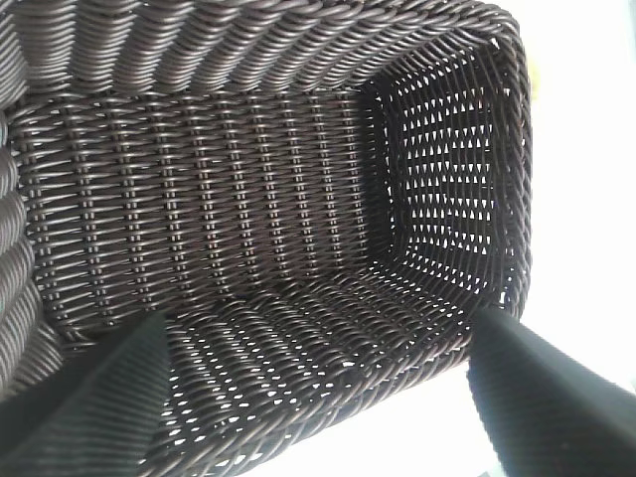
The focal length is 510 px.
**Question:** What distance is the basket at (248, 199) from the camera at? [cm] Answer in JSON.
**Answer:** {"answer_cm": 30.9}

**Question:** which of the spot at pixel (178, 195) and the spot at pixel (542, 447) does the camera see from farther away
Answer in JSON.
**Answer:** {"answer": "spot at pixel (178, 195)"}

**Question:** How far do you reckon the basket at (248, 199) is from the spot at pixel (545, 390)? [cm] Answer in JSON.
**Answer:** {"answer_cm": 24.4}

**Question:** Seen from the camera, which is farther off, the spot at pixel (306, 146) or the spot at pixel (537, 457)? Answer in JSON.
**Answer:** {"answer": "spot at pixel (306, 146)"}

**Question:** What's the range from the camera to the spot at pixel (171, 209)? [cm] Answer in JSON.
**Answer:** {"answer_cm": 28.3}

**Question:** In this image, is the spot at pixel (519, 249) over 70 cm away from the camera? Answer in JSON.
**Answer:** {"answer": false}

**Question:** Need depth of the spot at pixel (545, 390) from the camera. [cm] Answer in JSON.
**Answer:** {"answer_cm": 8.3}

